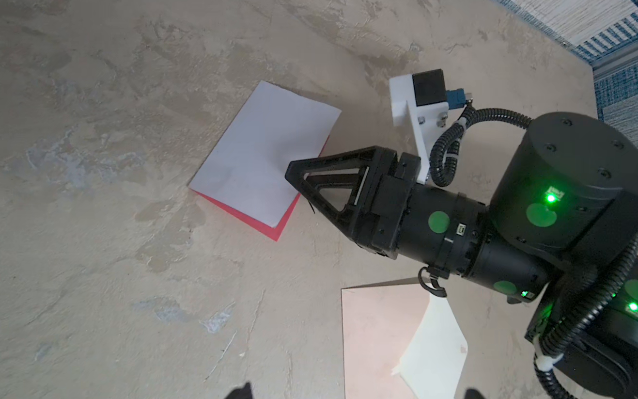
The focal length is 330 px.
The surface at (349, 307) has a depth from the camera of 32.6 centimetres.
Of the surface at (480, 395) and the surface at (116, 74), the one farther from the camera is the surface at (116, 74).
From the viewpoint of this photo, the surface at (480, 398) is 8.0 centimetres away.
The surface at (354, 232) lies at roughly 22.9 centimetres from the camera.
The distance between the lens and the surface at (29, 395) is 22.5 centimetres.
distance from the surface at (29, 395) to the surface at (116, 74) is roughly 22.0 centimetres
